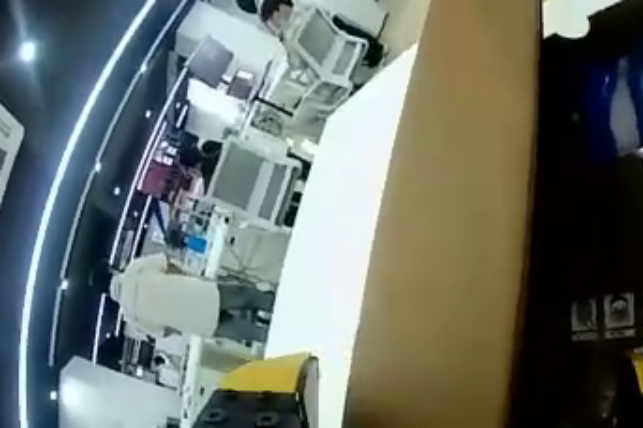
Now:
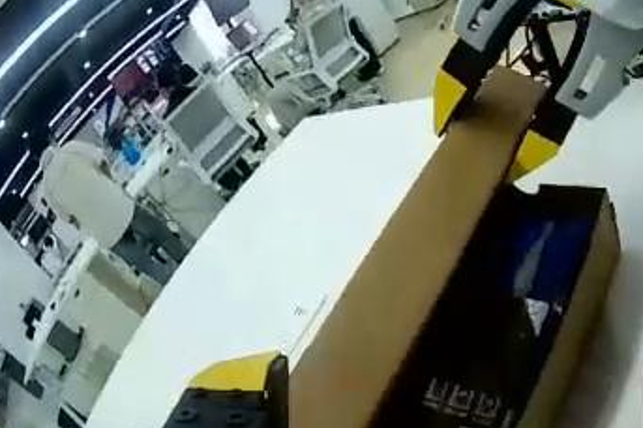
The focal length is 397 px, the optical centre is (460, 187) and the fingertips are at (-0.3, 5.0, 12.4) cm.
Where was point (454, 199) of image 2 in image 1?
[496, 27]
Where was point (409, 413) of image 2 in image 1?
[561, 360]
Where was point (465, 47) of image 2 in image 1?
out of view
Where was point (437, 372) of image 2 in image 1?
[574, 294]
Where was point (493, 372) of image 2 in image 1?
out of view
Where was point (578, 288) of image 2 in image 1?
out of view
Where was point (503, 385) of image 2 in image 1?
out of view
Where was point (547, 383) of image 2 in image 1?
out of view
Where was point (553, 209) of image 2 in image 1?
[618, 40]
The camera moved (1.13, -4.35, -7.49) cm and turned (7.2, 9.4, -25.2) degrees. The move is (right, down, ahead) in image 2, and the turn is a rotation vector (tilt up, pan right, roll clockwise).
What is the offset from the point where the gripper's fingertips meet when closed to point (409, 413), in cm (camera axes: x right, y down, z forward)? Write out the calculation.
In image 1: (561, 360)
Lens distortion: too large to triangulate
Estimated depth ≈ 26.3 cm
Right of the camera ≈ -3.8 cm
Down from the camera ≈ 17.1 cm
Offset = (right, down, depth) − fingertips = (-3.8, 17.1, 26.3) − (-0.3, 5.0, 12.4) = (-3.5, 12.1, 13.9) cm
Between the fingers? no
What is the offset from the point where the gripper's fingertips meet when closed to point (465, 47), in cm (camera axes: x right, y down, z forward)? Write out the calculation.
In image 1: out of view, so can't triangulate
Estimated depth ≈ 20.9 cm
Right of the camera ≈ 0.3 cm
Down from the camera ≈ -7.7 cm
Offset = (right, down, depth) − fingertips = (0.3, -7.7, 20.9) − (-0.3, 5.0, 12.4) = (0.6, -12.7, 8.5) cm
Between the fingers? no
